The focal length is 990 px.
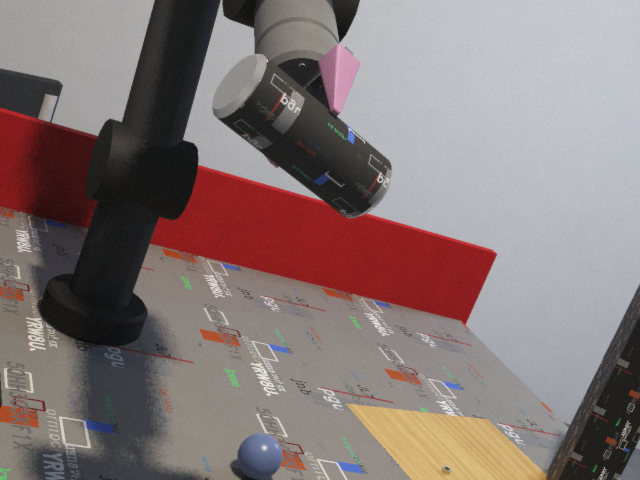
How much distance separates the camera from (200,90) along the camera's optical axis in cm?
351.2

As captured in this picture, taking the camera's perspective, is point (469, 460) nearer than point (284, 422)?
No

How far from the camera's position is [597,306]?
373.5cm

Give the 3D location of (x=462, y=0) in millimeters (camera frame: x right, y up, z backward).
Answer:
(495, 831, -3434)

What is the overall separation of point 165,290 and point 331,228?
340 millimetres

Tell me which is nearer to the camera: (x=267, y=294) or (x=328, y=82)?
(x=328, y=82)

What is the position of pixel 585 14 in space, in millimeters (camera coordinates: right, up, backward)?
(926, 786, -3448)

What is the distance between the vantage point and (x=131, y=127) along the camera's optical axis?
105.4 centimetres

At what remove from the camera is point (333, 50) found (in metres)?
0.72

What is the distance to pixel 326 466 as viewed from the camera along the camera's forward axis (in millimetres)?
1016

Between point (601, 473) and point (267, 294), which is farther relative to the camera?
point (267, 294)

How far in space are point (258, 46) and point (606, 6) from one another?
2940mm

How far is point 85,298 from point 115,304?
0.03m

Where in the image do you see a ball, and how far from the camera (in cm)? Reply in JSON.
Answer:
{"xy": [259, 456], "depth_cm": 91.7}

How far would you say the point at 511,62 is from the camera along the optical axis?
3.49 metres

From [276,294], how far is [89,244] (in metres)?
0.43

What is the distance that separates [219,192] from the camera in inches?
58.01

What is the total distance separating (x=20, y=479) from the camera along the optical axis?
799mm
